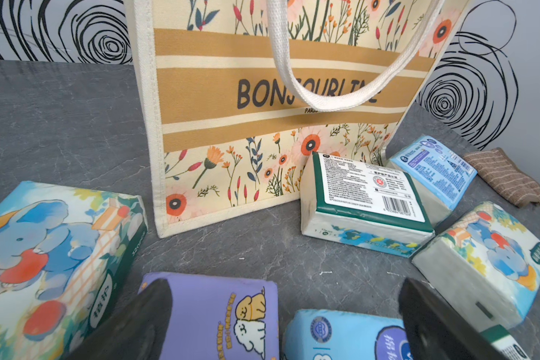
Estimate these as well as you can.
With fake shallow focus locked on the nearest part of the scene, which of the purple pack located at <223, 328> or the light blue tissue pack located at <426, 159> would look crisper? the purple pack
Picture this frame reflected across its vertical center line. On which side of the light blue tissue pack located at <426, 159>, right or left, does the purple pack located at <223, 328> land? right
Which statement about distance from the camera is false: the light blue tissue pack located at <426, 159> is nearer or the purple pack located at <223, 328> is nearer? the light blue tissue pack is nearer
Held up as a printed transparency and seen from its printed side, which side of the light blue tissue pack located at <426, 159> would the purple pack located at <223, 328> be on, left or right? left
